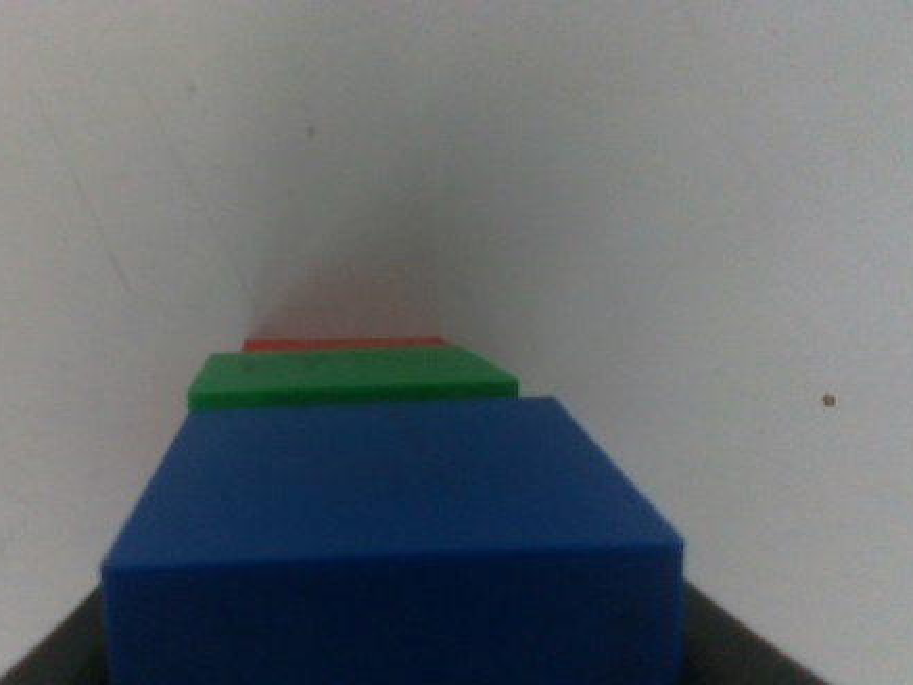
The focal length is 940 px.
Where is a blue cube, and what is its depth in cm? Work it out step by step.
Location: (393, 564)
Edges: (103, 575), (680, 575)
Size in pixels = 680 - 103 = 577 px
True size ~ 5.5 cm
Depth = focal length * true size / size in pixels = 940 * 5.5 / 577 = 9.0 cm
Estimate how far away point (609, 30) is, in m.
0.231
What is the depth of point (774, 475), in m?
0.249
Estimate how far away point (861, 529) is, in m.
0.253
